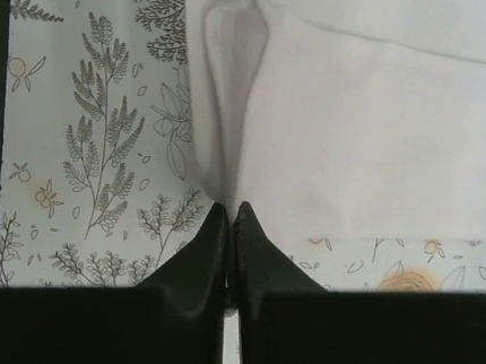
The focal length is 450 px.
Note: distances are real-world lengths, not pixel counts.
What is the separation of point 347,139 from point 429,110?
0.053 metres

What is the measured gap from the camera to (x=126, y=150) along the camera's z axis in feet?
0.728

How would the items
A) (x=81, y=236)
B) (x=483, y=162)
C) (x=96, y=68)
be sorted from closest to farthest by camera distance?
(x=96, y=68), (x=81, y=236), (x=483, y=162)

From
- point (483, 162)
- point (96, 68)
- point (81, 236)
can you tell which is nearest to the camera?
point (96, 68)

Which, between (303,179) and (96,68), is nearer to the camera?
(96,68)

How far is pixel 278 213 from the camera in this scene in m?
0.246

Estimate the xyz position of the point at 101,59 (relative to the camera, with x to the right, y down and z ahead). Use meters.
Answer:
(-0.068, -0.059, 0.208)

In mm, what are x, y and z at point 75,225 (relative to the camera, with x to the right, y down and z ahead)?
(-86, 22, 227)

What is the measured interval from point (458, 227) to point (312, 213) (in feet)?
0.321

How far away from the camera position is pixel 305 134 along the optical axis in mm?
234

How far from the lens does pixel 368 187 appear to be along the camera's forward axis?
255 mm

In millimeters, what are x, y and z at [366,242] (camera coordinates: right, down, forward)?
(73, 35, 265)

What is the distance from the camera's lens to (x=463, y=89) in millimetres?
251

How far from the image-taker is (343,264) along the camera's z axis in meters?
0.266

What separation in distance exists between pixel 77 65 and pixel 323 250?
0.166 meters

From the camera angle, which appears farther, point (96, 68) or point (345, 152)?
point (345, 152)

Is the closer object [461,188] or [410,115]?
[410,115]

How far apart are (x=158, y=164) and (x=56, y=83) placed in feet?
0.205

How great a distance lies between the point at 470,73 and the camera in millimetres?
249

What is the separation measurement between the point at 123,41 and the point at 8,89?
58mm

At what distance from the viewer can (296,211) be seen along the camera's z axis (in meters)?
0.247

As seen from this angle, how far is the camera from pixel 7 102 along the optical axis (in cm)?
20.4

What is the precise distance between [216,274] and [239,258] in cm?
1.1
